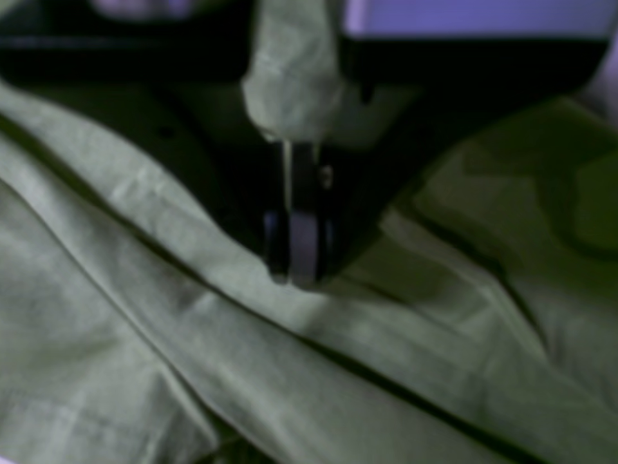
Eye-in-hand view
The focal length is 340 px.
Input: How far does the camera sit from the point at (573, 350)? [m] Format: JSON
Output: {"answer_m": 0.125}
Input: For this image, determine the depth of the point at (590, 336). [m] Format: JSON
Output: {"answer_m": 0.125}
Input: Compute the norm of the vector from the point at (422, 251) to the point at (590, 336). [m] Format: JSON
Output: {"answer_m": 0.061}
